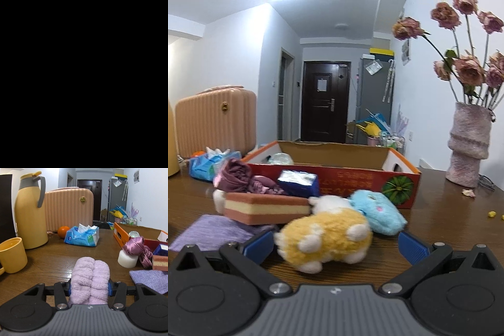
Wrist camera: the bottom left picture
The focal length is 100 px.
The distance from the camera to the worktop near 54,258 is 30.2 centimetres.
Of the spot at 75,181 and the spot at 64,258, the one in front from the camera's view is the spot at 64,258.
As for the spot at 145,267 and the tall yellow thermos jug near 30,215, the farther away is the tall yellow thermos jug near 30,215.
As far as I can tell, the blue tissue pack near 82,235 is 37.0 centimetres from the camera.
As the crow flies, the tall yellow thermos jug near 30,215 to the blue tissue pack near 82,235 is 21.9 centimetres.
Seen from the camera, the white foam cylinder near 127,260 lies further off than the flat purple knit pouch near 154,279 by about 9.3 centimetres.
Measured from the camera, the yellow mug near 9,256 is 20.4 centimetres away.
The spot at 160,259 has a depth from the camera of 18.2 centimetres.
